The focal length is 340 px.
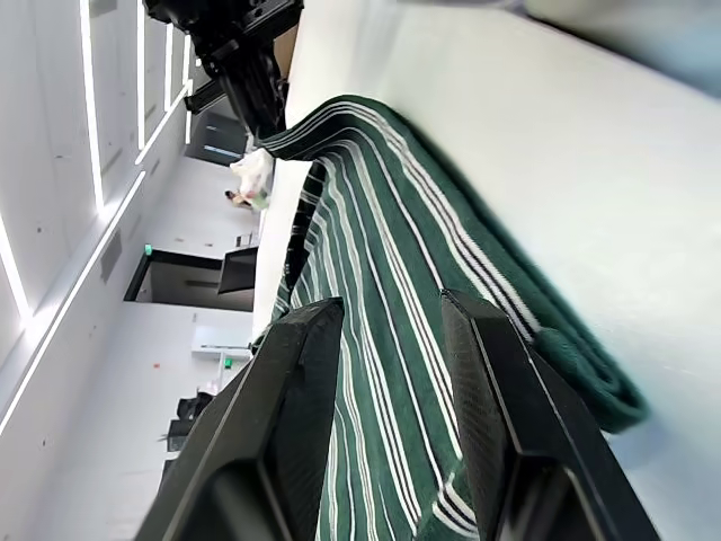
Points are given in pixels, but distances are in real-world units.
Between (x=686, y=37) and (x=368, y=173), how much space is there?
16.3cm

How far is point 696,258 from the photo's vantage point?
7.2cm

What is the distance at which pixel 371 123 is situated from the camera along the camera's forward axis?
0.218 m

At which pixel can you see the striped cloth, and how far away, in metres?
(383, 227), 0.192 metres

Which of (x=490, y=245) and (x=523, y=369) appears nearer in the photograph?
(x=523, y=369)

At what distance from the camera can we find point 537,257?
0.107 meters

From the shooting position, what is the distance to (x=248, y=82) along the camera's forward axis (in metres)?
0.249

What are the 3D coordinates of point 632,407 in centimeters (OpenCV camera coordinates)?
(5.9, 2.7, 7.8)

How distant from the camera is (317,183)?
310 mm

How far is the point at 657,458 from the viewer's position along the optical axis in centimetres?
7.4

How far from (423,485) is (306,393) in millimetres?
96

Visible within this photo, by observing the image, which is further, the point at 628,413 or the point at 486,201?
the point at 486,201

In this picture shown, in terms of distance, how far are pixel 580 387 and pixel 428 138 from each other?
0.145 meters

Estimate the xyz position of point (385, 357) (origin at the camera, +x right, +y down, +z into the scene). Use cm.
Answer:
(0.6, 3.5, 17.5)

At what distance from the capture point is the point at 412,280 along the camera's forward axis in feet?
0.527

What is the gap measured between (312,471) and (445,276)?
0.092 meters

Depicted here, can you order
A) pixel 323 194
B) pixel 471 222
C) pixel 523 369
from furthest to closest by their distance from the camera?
pixel 323 194, pixel 471 222, pixel 523 369

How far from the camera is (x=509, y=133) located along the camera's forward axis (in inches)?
4.97
